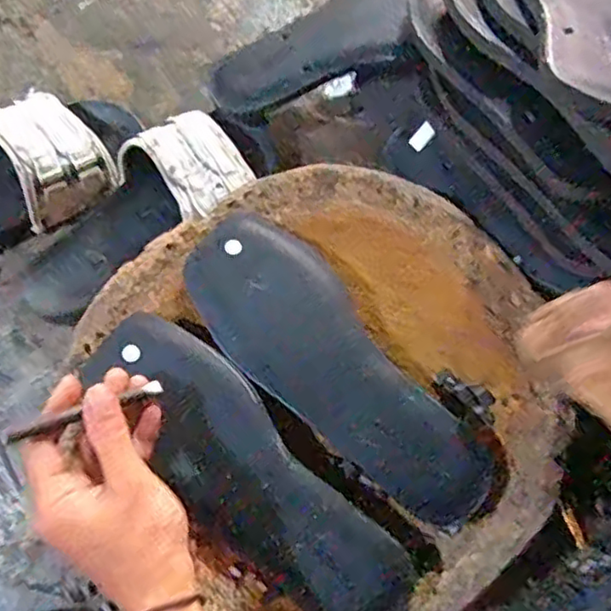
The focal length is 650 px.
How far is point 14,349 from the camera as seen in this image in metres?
0.55

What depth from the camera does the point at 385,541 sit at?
441mm

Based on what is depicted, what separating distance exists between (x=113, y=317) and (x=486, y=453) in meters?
0.28

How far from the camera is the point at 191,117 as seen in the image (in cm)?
55.9

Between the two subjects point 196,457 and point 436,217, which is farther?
point 436,217

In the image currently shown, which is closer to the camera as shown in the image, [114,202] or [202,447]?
[202,447]

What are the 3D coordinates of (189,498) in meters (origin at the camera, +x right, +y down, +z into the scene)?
(-0.078, 0.129, 0.436)

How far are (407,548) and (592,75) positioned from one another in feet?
1.06

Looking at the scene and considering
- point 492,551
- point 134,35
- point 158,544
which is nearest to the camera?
point 158,544

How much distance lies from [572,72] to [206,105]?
0.35 m

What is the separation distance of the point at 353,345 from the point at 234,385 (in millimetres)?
90

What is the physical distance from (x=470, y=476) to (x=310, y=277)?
179 mm

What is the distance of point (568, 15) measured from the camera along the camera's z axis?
430 mm

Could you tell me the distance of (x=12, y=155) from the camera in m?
0.53

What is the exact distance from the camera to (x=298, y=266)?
18.60 inches

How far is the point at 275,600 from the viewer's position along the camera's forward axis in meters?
0.43

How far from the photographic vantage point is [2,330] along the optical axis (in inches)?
21.83

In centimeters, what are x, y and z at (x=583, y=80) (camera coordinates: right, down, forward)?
(16.3, -13.2, 38.2)

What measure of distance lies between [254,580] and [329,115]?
41.8cm

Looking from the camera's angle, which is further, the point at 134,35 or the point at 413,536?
the point at 134,35

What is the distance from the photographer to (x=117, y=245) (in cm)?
57.6

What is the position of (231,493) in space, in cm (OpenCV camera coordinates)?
(-5.0, 12.7, 44.3)

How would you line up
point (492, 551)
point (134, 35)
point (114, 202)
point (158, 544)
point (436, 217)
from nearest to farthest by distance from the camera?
point (158, 544), point (492, 551), point (436, 217), point (114, 202), point (134, 35)
